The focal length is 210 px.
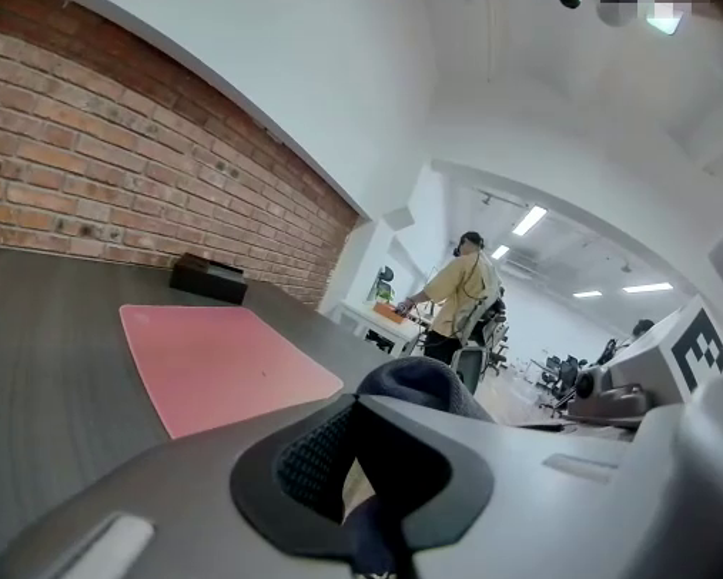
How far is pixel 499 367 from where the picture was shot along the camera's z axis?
16.158 feet

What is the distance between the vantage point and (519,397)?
3.601m

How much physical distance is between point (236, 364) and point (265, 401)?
116mm

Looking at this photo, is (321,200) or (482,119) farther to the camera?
(482,119)

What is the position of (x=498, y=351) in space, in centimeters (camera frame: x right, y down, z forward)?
(345.8, 154.8, 481.9)

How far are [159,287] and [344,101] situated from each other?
1.129 m

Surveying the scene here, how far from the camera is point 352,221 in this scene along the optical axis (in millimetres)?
1681

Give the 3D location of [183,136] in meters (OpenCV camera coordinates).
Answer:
(-0.592, -0.523, 0.501)

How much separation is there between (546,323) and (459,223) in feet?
11.302

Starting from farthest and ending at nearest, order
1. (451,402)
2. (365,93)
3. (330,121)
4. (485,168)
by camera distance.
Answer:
(485,168) → (365,93) → (330,121) → (451,402)

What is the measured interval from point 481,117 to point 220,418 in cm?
240.1

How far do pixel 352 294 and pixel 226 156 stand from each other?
1307 mm

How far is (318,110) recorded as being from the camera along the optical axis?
78.2 centimetres

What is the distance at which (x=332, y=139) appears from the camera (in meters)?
0.935

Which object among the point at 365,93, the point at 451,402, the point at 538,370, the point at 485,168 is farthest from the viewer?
the point at 538,370

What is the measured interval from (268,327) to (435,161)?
180.2cm

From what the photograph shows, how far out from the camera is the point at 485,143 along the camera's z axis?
141.2 cm

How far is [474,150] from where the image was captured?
1449mm

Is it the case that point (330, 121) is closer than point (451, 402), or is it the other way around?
point (451, 402)

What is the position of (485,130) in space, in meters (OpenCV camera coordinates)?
(1.034, -1.317, 1.415)

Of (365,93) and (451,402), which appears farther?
(365,93)

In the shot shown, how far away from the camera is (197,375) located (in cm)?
31.2

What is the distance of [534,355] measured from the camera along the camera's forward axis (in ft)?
15.076
